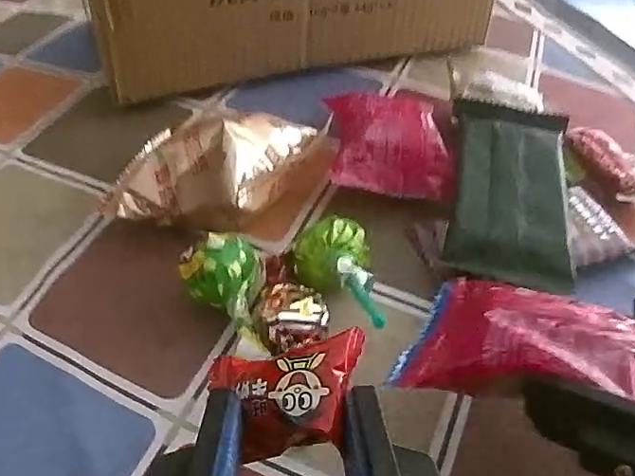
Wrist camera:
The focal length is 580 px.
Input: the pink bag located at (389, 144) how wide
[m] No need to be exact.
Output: 0.04
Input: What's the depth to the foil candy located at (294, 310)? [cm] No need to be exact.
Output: 18
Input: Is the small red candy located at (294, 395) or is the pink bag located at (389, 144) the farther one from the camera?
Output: pink bag
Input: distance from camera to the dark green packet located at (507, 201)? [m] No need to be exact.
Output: 0.21
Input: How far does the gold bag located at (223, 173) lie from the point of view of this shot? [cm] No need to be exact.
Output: 20
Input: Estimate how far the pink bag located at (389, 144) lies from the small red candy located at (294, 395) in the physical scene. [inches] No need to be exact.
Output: 5
